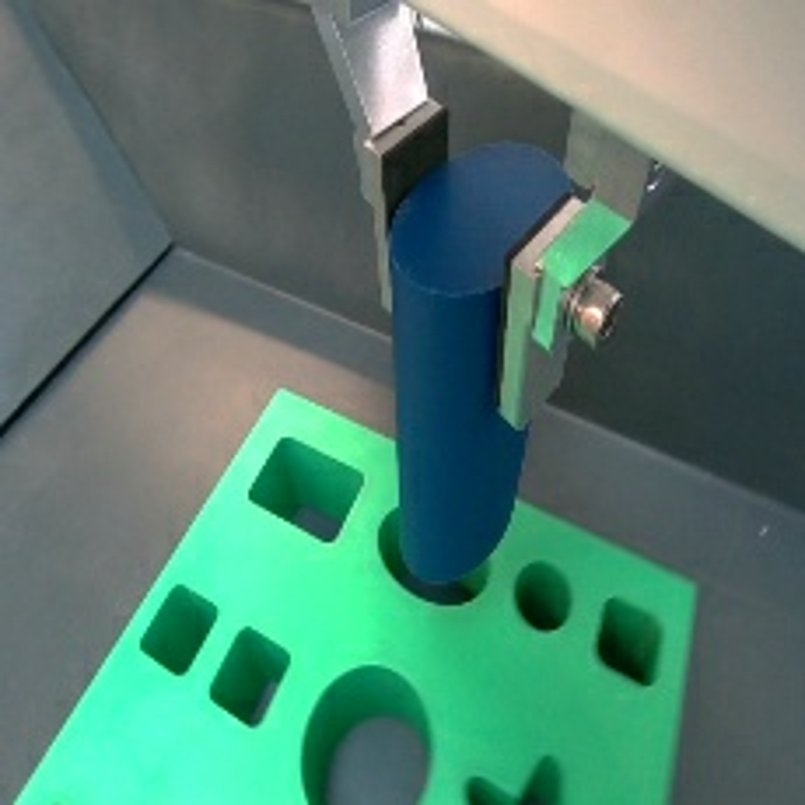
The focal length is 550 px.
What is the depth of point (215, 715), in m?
0.22
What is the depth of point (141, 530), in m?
0.32
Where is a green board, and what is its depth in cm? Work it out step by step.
Pixel: (285, 621)
Edge pixels: (117, 644), (687, 644)
Span in pixels = 687 - 117 = 570 px
Physical span ≈ 25.0 cm
Depth = focal length × physical span / span in pixels = 550 × 25.0 / 570 = 24.1 cm
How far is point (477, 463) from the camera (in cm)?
15.3
